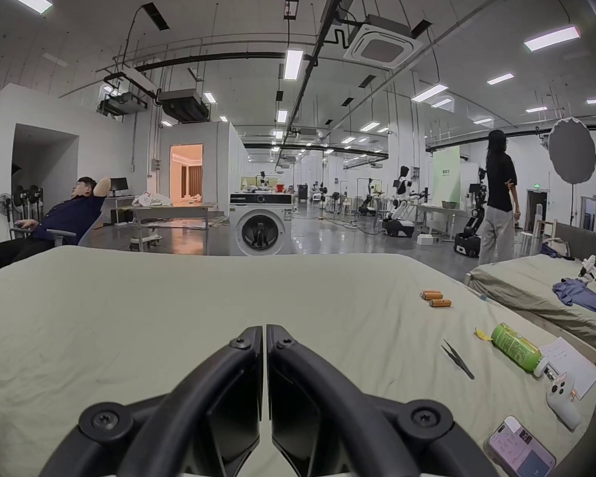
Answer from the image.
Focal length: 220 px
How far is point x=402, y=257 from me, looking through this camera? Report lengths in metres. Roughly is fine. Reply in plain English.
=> The camera sees point x=402, y=257 at a depth of 1.1 m.
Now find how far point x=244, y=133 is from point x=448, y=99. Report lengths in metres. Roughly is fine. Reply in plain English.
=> distance from point x=448, y=99 to point x=244, y=133 is roughly 8.3 m
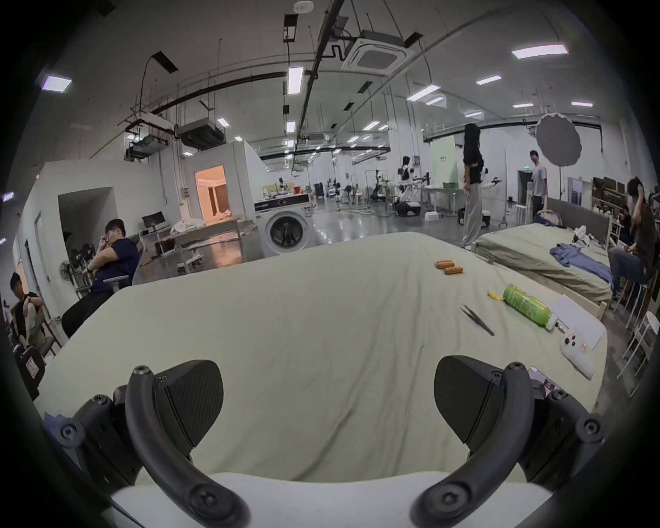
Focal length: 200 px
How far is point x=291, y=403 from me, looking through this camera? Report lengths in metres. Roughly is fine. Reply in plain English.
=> The camera sees point x=291, y=403 at a depth of 0.3 m.
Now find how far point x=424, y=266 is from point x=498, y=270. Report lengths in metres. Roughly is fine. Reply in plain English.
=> distance from point x=498, y=270 to point x=424, y=266 is roughly 0.3 m
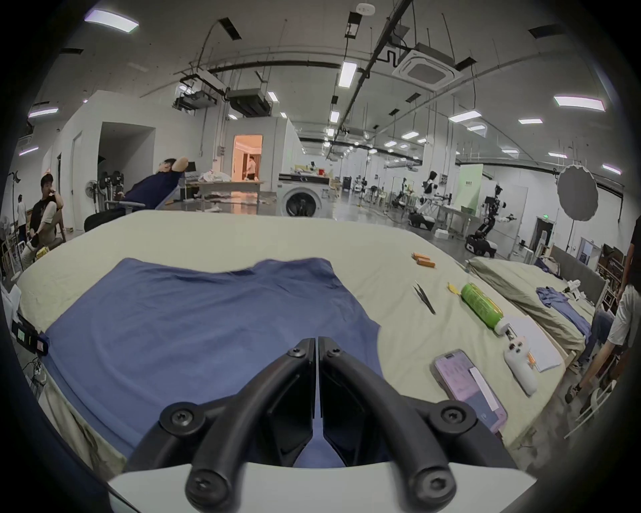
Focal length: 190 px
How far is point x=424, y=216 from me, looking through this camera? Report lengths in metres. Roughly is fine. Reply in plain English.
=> The camera sees point x=424, y=216 at a depth of 4.4 m.
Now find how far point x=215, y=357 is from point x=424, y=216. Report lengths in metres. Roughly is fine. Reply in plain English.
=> distance from point x=424, y=216 to point x=215, y=357 is roughly 5.2 m
